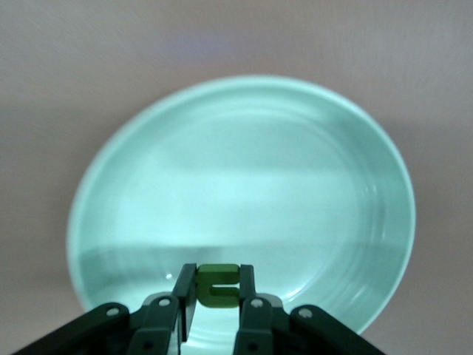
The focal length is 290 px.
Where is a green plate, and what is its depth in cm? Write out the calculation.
Pixel: (148, 185)
Opposite edges: (79, 185), (415, 213)
Apparent size = sqrt((415 - 79)^2 + (213 - 185)^2) = 337 px
Real size: about 20.1 cm
Distance from the camera = focal length * real size / apparent size = 290 * 20.1 / 337 = 17.3 cm
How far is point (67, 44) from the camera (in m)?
0.145
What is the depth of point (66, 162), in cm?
16.3
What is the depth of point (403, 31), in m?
0.163
